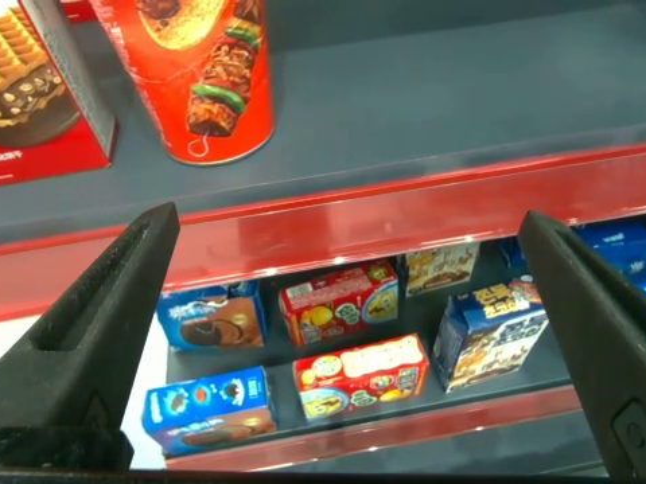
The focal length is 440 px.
What's the range from the camera to the surface at (189, 206) in centimeters? A rough figure will do. Say it as you would aloud.

Twenty-two centimetres.

What's the z-distance of the surface at (65, 304) from the camera in centimeters? A rough figure will do. Say it as you would aloud.

Eight centimetres.

distance the surface at (80, 449) and the surface at (189, 206)
Use centimeters. A rough figure will do. Say it as you would aloud.

Sixteen centimetres.

What's the range from the camera to the surface at (100, 280) in centimeters? A rough figure will do. Say it as you would aloud.

Nine centimetres.

How far does the surface at (292, 441) sit from the surface at (100, 280) in centimeters? A rough figure will do. Say it as you would aloud.

Forty-six centimetres.

Determine whether the surface at (292, 441) is located at a distance greater than 21 centimetres from the camera. Return a boolean.

True

camera to the surface at (101, 316) distance pls
Use centimeters. A rough figure will do. Say it as you would aloud.

Eight centimetres.

Using depth, how far is the surface at (26, 214) from the surface at (65, 304) in centimeters? A rough figure will do. Say it as you would aloud.

Sixteen centimetres.

